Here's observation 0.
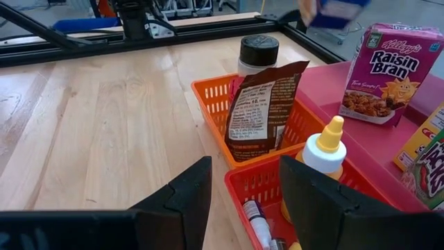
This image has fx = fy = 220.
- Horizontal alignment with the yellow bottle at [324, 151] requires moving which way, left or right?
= right
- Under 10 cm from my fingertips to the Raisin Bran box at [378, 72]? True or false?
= False.
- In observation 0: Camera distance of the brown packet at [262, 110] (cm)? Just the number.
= 21.7
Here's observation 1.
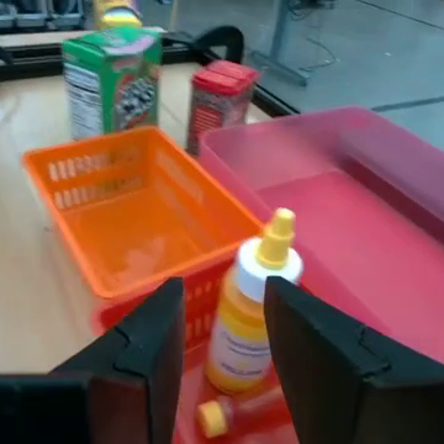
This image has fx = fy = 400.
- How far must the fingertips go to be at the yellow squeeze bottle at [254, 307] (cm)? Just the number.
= 6.5
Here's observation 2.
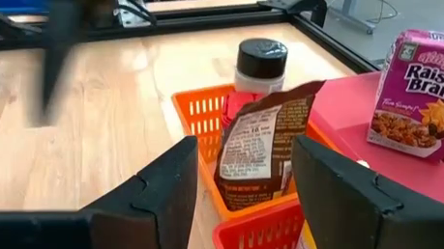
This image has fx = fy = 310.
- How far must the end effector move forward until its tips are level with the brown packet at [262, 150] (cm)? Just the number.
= 10.5
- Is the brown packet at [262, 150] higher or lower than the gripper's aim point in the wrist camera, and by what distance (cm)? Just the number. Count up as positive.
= -6.5
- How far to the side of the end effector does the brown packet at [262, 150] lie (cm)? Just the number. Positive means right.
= +2.6
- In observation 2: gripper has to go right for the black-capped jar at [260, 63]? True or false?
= True.
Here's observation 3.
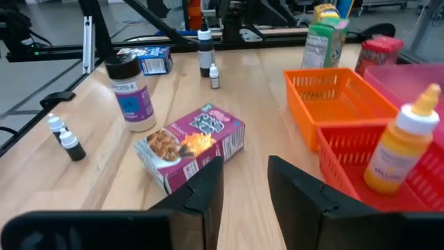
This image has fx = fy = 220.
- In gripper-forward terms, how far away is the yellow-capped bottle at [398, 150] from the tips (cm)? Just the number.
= 8.7
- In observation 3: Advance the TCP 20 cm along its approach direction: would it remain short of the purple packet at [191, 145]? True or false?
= False.
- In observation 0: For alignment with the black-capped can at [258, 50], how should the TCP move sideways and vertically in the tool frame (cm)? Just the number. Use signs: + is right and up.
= [+2.8, +4.6]
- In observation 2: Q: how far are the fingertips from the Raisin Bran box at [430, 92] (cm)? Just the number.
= 26.2
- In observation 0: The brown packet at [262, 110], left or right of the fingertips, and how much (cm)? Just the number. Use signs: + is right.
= +2.8
